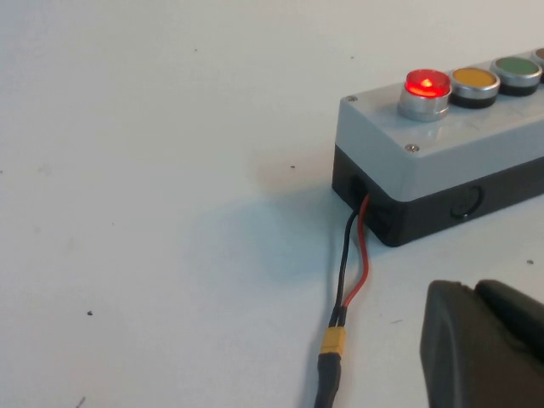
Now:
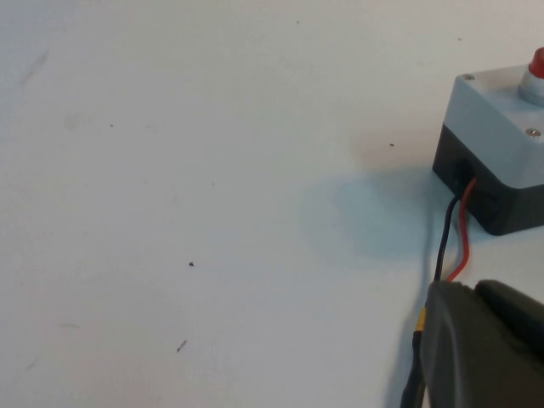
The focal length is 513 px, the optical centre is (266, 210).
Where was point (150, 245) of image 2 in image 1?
[43, 295]
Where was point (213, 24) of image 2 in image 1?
[109, 54]
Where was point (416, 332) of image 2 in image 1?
[321, 355]
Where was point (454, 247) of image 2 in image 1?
[355, 263]
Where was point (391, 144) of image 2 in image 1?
[292, 166]
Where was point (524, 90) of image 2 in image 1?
[402, 108]
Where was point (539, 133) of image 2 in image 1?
[418, 148]
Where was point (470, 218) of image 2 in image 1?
[368, 232]
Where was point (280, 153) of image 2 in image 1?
[182, 183]
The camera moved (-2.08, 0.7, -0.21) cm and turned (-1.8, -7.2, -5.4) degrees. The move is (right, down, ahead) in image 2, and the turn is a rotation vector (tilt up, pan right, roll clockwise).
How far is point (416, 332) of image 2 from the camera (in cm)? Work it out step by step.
In image 1: (321, 355)
Lens distortion: small
Without the rotation = (321, 355) rotated by (1.8, 7.2, 5.4) degrees = (373, 348)
Shift in x = 373 - 416 = -43 px
Pixels from centre = 373 - 266 = 107 px
Depth = (focal length × move right - pixels from centre × move ahead) / shift = (513 × (-2.08) - 107 × (-0.21)) / (-43) = (-1067.04 - (-22.47)) / (-43) = -1044.57 / (-43) = 24.3 cm
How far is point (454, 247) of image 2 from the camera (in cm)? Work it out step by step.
In image 1: (355, 263)
Lens distortion: small
Without the rotation = (355, 263) rotated by (1.8, 7.2, 5.4) degrees = (418, 260)
Shift in x = 418 - 454 = -36 px
Pixels from centre = 418 - 266 = 152 px
Depth = (focal length × move right - pixels from centre × move ahead) / shift = (513 × (-2.08) - 152 × (-0.21)) / (-36) = (-1067.04 - (-31.92)) / (-36) = -1035.12 / (-36) = 28.8 cm
